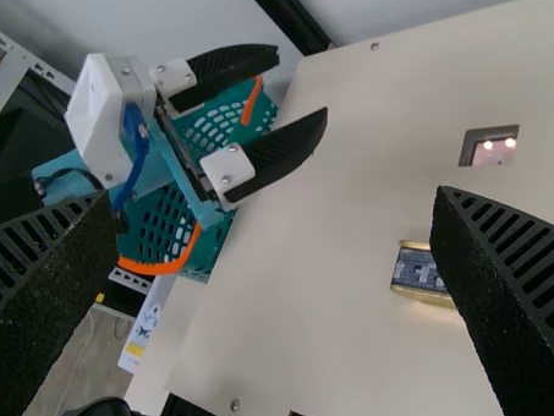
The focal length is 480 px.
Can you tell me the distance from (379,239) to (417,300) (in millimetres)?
97

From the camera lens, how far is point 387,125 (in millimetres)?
650

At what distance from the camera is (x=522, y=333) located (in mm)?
76

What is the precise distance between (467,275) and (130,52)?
1196 millimetres

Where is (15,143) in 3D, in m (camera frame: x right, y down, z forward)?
(-0.656, -0.161, 1.235)

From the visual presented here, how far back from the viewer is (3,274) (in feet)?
0.285

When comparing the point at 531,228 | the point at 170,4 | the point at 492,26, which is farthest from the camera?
the point at 170,4

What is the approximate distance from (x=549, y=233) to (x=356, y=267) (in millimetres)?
494

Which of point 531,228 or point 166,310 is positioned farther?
point 166,310

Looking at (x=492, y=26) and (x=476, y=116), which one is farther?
(x=492, y=26)

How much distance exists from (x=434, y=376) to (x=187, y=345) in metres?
0.386

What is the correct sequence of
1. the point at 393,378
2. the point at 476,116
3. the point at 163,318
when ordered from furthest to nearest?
the point at 163,318 → the point at 476,116 → the point at 393,378

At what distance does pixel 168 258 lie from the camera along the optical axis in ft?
3.081

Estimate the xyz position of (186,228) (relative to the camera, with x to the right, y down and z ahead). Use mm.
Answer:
(-174, 39, 939)

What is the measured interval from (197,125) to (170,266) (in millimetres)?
375

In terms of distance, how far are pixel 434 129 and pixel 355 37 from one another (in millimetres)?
320

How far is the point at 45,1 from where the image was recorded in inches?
43.05

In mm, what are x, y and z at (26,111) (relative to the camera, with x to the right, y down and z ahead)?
(-640, -245, 1255)

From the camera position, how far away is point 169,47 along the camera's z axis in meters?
1.082

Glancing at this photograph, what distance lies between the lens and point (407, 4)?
2.385ft

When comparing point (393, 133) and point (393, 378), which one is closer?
point (393, 378)

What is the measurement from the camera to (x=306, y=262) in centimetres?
63.2

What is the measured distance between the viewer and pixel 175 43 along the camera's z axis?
1.058 metres
